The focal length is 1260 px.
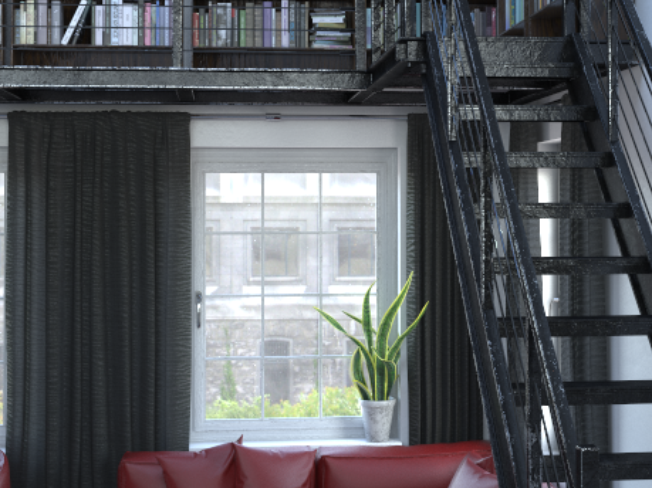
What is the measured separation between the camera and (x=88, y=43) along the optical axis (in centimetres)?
668

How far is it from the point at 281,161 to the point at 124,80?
4.42 feet

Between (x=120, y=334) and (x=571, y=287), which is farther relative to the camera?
(x=120, y=334)

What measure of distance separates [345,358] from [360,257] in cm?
56

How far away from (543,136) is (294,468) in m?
2.08

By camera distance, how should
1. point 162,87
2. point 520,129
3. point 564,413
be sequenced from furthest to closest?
point 520,129 → point 162,87 → point 564,413

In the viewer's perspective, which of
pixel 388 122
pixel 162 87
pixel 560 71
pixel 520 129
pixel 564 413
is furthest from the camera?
pixel 388 122

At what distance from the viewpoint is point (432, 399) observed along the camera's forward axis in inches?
268

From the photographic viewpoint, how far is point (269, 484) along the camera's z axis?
6.20 metres

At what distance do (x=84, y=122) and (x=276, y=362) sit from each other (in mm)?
1661

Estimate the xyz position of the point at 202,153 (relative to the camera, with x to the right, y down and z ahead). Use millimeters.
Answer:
(-673, -494, 6884)

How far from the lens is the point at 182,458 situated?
6.28m

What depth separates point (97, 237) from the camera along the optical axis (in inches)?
260

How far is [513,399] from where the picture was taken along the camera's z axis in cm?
340

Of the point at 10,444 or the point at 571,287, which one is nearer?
the point at 571,287

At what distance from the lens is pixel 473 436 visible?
681cm

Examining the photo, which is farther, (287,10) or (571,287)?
(287,10)

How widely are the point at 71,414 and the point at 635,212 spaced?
362 cm

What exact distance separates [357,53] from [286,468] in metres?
2.07

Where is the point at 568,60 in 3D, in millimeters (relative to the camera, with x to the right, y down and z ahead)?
(931, -704, 4761)

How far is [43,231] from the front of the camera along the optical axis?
662cm

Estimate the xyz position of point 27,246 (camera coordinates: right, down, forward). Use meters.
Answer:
(-1.54, 0.01, 6.59)

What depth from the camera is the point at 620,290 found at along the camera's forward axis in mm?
5142
